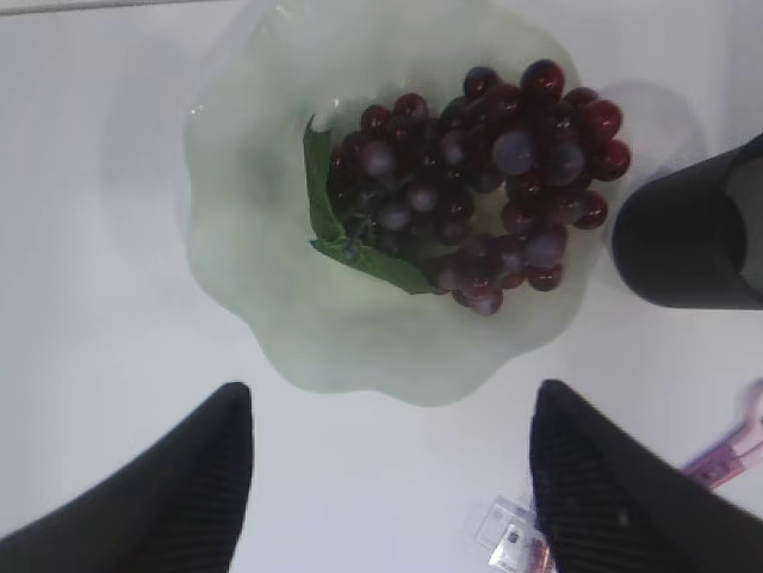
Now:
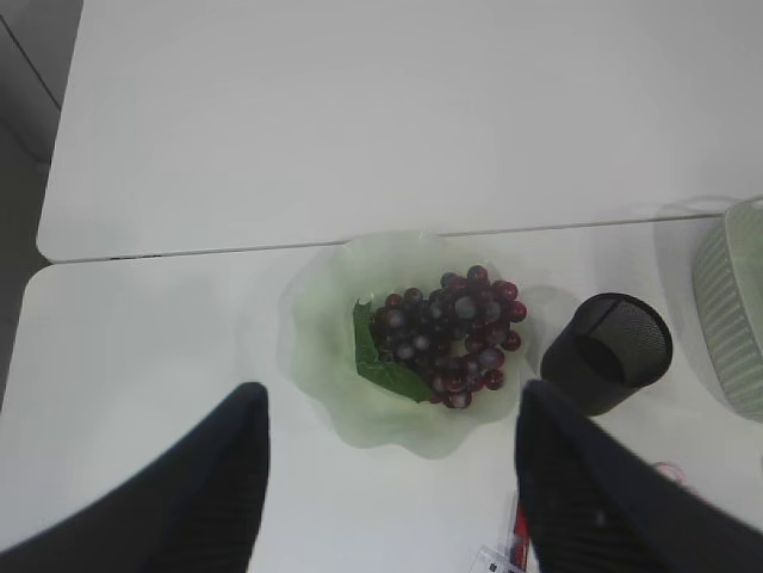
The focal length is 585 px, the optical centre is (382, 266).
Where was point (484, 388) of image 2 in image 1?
[526, 285]
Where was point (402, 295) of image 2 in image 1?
[391, 109]
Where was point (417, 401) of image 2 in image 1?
[411, 293]
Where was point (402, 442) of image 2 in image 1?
[385, 383]
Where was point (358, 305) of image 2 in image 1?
[310, 131]
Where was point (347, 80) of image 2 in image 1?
out of view
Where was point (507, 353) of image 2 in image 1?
[576, 232]
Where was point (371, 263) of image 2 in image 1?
[333, 43]
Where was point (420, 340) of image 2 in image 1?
[420, 196]
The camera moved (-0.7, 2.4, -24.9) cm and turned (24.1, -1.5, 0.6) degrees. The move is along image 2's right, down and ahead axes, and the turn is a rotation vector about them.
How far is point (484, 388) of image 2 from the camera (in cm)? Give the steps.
Same point in image 1: (526, 285)
Lens distortion: small
Without the rotation = (526, 285) rotated by (-24.1, 1.5, -0.6) degrees = (561, 550)
Disparity in y = 550 - 388 = 162 px
Pixels from centre = 550 - 266 = 284 px
Depth = (focal length × move down - pixels from centre × move ahead) / disparity = (585 × 2.4 - 284 × (-24.9)) / 162 = (1404 - (-7071.6)) / 162 = 8475.6 / 162 = 52.3 cm
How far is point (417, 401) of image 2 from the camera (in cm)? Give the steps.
Same point in image 1: (411, 293)
Lens distortion: small
Without the rotation = (411, 293) rotated by (-24.1, 1.5, -0.6) degrees = (433, 561)
Disparity in y = 561 - 401 = 160 px
Pixels from centre = 561 - 266 = 295 px
Depth = (focal length × move down - pixels from centre × move ahead) / disparity = (585 × 2.4 - 295 × (-24.9)) / 160 = (1404 - (-7345.5)) / 160 = 8749.5 / 160 = 54.7 cm
